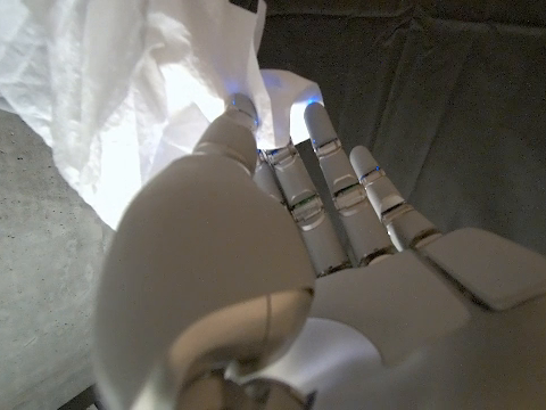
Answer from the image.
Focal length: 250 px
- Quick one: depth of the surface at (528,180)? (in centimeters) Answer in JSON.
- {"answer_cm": 36.7}
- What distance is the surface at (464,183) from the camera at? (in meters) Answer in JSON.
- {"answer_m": 0.424}
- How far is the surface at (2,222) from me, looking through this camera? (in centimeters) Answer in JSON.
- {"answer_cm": 78.7}
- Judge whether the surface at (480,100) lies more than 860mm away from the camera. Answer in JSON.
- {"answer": false}
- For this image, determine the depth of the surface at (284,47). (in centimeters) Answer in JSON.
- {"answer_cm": 60.5}
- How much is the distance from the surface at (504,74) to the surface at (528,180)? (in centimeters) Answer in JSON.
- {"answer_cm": 16.1}
